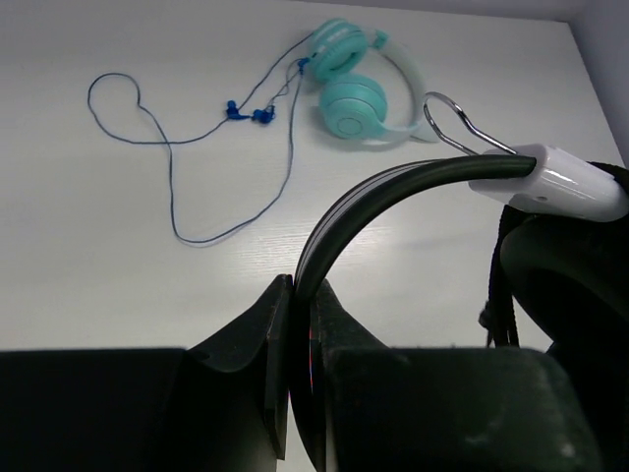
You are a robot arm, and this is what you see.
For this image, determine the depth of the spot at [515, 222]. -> 152 mm
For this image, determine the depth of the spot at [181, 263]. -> 430 mm
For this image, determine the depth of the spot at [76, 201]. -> 420 mm
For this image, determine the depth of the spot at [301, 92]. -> 532 mm
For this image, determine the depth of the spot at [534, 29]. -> 697 mm
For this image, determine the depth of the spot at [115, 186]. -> 435 mm
